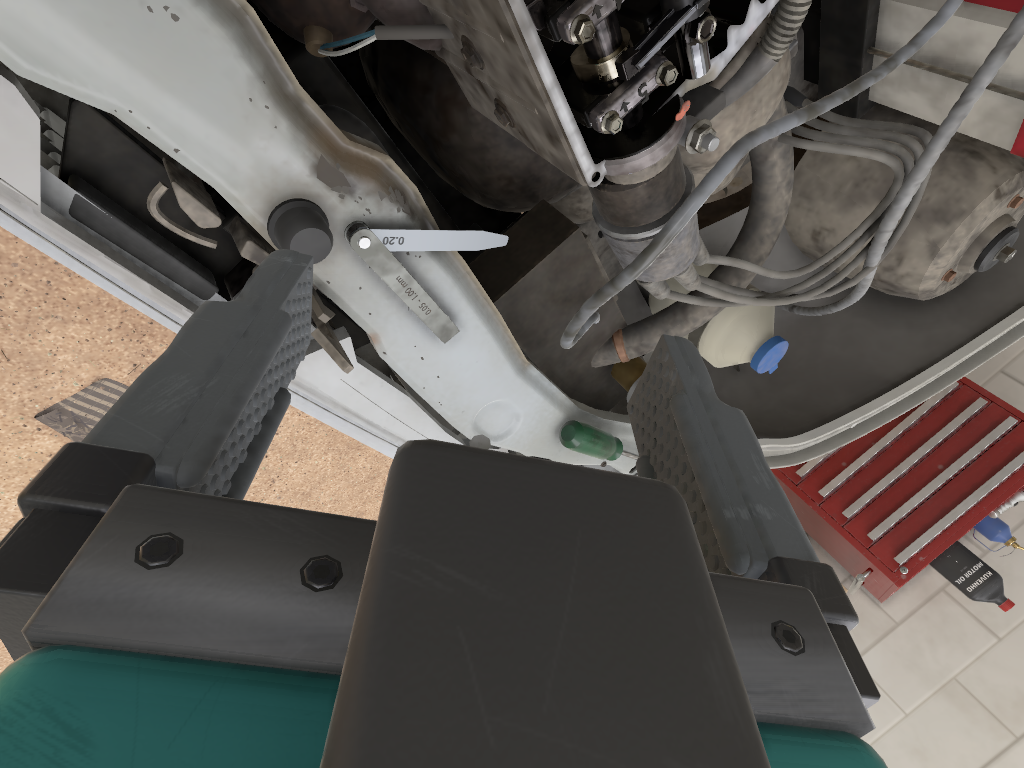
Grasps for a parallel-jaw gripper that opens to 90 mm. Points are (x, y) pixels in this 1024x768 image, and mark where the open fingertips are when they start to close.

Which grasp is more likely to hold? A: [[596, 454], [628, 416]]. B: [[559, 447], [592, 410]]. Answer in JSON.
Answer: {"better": "B", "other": "misses"}

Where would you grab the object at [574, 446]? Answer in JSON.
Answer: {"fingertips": [[572, 452], [603, 412]]}

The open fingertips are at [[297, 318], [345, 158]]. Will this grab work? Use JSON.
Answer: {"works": false, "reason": "misses"}

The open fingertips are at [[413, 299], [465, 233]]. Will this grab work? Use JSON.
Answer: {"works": false, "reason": "too_narrow"}

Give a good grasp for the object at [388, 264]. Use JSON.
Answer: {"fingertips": [[384, 317], [453, 198]]}

